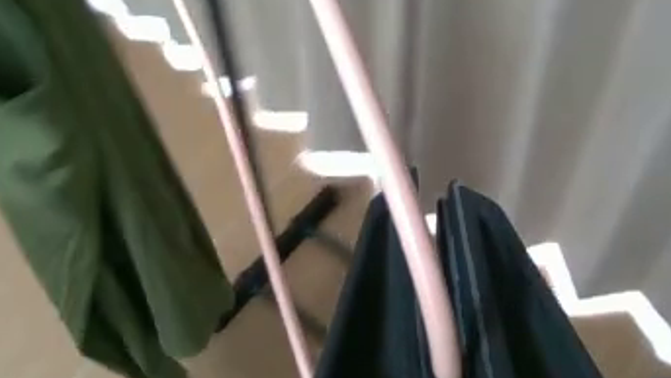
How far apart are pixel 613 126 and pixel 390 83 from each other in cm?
36.7

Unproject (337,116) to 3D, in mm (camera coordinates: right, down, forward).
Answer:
(8, -137, 1251)

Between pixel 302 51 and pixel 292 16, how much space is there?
0.235ft

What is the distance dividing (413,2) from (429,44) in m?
0.066

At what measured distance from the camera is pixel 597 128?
2.923 feet

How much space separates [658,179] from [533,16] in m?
0.302

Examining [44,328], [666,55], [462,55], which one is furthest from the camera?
[44,328]

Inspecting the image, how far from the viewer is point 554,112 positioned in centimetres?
90.5

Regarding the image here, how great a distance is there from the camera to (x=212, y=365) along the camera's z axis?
1.135m

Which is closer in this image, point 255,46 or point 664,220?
point 664,220

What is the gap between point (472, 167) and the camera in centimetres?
110.8

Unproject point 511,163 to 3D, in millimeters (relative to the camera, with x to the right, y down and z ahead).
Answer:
(294, -41, 1044)

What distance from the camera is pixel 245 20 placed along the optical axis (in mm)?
1164

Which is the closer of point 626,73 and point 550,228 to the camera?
point 626,73

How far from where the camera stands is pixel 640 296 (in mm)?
1096

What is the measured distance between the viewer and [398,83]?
106.6 centimetres

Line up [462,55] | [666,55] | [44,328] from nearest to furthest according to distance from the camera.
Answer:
[666,55], [462,55], [44,328]

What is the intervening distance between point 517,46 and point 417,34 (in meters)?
0.155

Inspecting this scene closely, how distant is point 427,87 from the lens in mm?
1021

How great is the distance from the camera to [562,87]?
0.866 meters

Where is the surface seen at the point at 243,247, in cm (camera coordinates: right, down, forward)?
(-17.4, 11.6, 125.6)

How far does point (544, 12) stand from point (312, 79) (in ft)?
1.657

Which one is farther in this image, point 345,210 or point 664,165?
point 345,210
